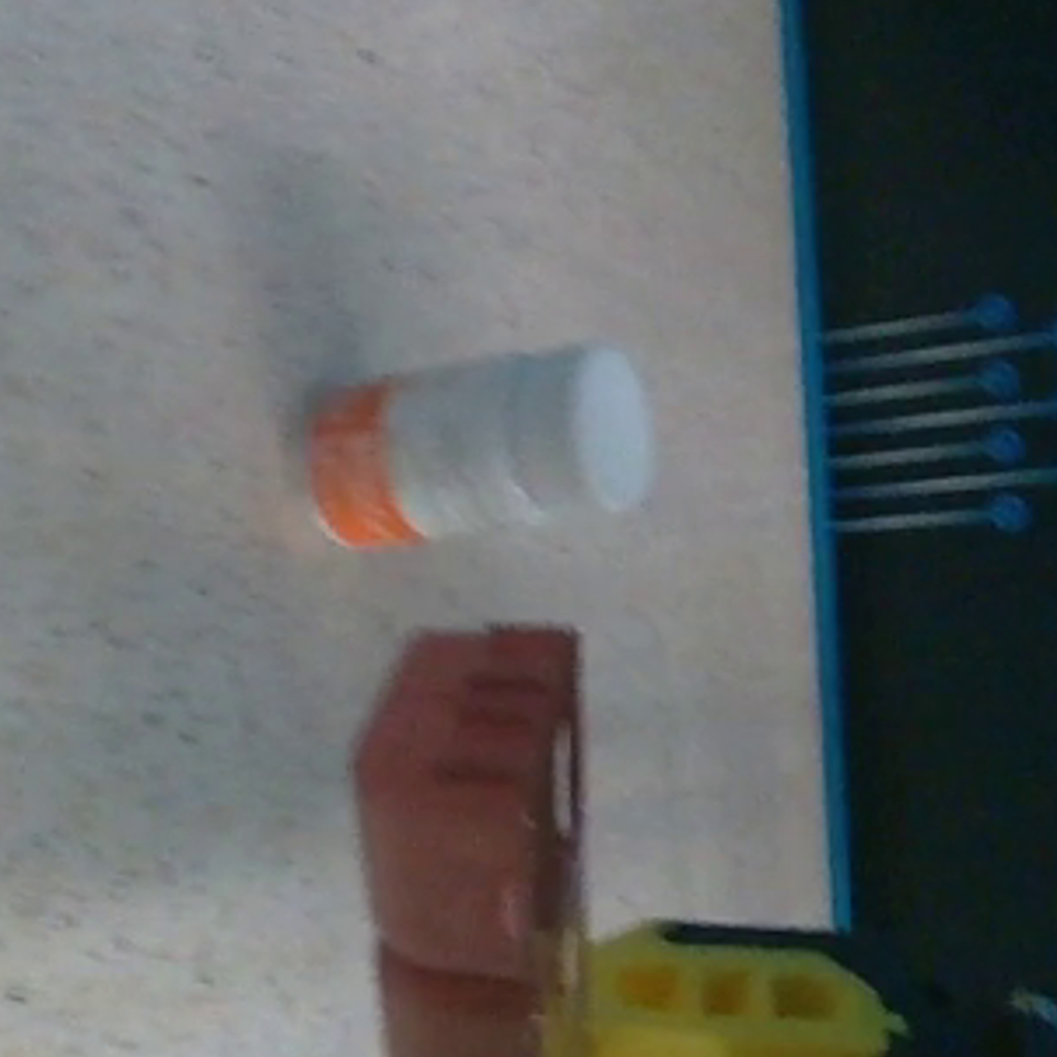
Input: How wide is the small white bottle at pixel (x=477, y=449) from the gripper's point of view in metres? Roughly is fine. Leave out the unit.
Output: 0.04
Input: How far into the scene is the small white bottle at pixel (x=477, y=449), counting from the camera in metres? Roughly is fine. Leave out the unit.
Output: 0.32
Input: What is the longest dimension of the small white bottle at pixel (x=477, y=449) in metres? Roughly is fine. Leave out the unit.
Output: 0.09
